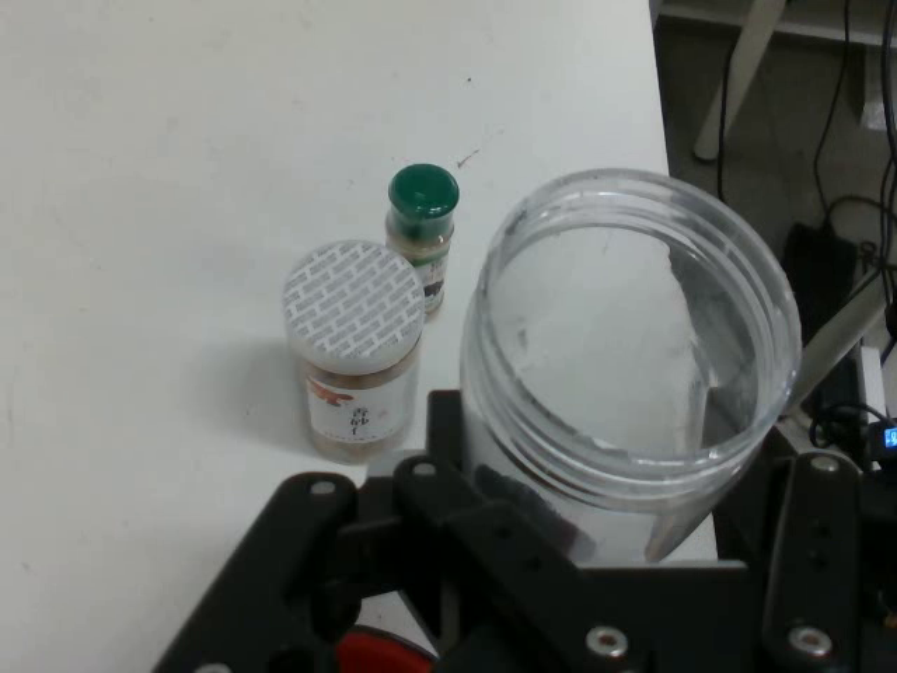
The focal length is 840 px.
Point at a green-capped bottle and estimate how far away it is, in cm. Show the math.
Location: (422, 223)
Opposite edges: (386, 232), (451, 242)
Apparent size = √((451 - 386)² + (242 - 232)²) = 66 px
Physical size ≈ 3.5 cm
Distance from the camera = focal length · physical size / apparent size = 840 · 3.5 / 66 = 44.5 cm
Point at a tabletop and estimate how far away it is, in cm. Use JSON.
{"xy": [167, 212], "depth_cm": 54.2}
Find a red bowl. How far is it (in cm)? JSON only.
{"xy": [374, 651], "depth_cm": 35.8}
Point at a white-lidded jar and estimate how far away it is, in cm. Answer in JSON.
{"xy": [355, 352], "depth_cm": 36.4}
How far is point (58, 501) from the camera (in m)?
0.44
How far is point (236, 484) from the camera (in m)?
0.45
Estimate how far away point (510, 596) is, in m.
0.10
